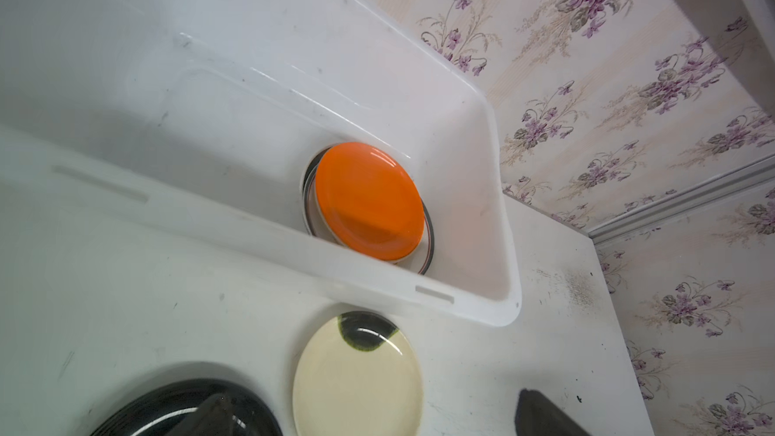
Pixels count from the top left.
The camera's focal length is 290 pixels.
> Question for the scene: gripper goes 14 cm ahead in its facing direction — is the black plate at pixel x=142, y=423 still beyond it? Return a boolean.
False
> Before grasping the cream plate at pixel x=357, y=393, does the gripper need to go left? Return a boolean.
True
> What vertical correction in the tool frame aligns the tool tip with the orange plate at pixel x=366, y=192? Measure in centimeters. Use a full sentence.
The up/down move of the end effector in its own frame that lines it up with the orange plate at pixel x=366, y=192 is 2.9 cm down.
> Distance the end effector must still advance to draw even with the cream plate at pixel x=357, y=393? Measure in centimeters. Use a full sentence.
Depth-wise, along the approach, the cream plate at pixel x=357, y=393 lies in front of the fingers by 15.1 cm.
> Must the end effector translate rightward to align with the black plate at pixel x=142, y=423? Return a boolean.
False
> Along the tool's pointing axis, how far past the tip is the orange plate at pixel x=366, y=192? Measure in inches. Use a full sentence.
Along where the gripper points, the separation between its tips and the orange plate at pixel x=366, y=192 is 12.0 in.
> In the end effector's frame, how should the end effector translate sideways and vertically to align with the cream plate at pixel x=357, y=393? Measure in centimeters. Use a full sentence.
In the gripper's own frame, pointing the fingers straight at the cream plate at pixel x=357, y=393 calls for a shift of 1.8 cm left and 18.8 cm down.
